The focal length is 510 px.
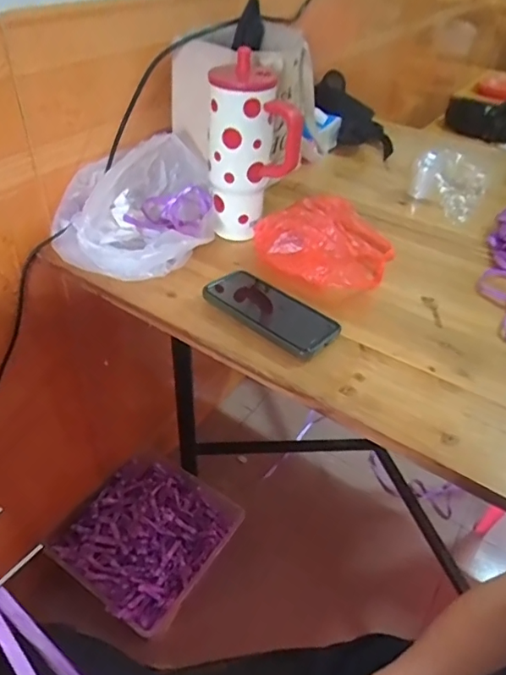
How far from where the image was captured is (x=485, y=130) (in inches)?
73.05

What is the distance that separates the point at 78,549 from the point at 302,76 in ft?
3.15

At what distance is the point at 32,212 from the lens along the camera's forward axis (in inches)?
27.45

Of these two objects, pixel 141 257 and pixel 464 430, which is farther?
pixel 141 257

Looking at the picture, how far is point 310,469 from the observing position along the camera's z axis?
1291mm

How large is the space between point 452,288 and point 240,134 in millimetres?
342

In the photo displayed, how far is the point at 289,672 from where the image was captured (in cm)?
49.6

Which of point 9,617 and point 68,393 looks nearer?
point 9,617

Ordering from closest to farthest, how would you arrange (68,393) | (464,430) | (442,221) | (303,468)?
(464,430), (442,221), (68,393), (303,468)

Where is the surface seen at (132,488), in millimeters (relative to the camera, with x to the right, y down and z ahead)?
(-260, 326, 1095)

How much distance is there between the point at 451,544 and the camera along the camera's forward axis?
127.7cm

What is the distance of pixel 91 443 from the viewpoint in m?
1.01

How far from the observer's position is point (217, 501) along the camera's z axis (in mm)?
1118

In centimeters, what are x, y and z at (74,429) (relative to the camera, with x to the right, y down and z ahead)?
(-33.7, 17.4, 96.2)

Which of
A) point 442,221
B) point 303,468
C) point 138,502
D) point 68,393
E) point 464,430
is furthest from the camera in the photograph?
point 303,468

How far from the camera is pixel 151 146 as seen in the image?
2.297 feet

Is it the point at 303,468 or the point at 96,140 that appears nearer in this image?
the point at 96,140

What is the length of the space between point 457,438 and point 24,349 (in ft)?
2.11

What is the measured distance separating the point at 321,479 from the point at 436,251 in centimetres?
73.3

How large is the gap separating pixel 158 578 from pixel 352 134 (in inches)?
36.69

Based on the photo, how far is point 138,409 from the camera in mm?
1042

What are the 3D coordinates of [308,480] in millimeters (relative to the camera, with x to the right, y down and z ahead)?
(140, 364, 1287)

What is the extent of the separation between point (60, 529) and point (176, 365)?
1.427 ft
